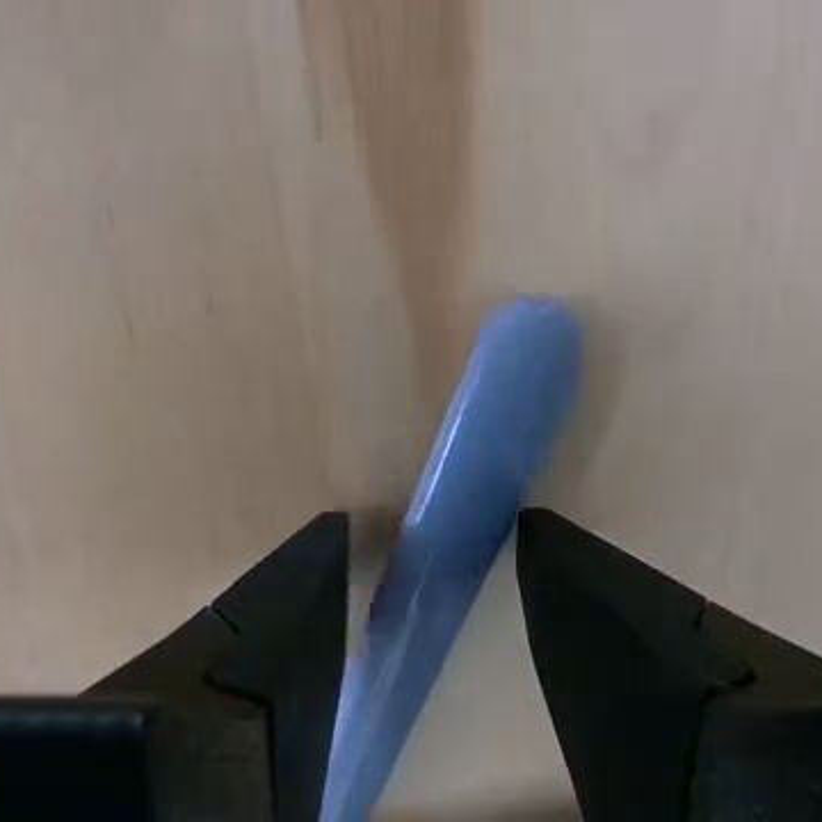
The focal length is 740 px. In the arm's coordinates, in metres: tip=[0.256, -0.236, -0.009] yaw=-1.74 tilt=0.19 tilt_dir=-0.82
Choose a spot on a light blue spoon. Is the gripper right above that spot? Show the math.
Light blue spoon: pixel (466, 469)
Spot straight below the gripper: (442, 545)
Gap right in the picture ≈ 0.004 m
Gap up in the picture ≈ 0.012 m
Picture right, in the arm's axes = (cos(yaw), sin(yaw)) = (cos(-1.74), sin(-1.74)) = (-0.168, -0.986)
Picture up, in the arm's axes = (-sin(yaw), cos(yaw)) = (0.986, -0.168)
Move = gap right × picture right + gap up × picture up = 0.004 × (-0.168, -0.986) + 0.012 × (0.986, -0.168) = (0.011, -0.006) m
Goal = tip + move = (0.256, -0.236) + (0.011, -0.006) = (0.267, -0.242) m
Distance to move = √(0.011² + (-0.006)²) = 0.013 m
Lined up (within 0.02 m)? 0.013 < 0.02, so yes
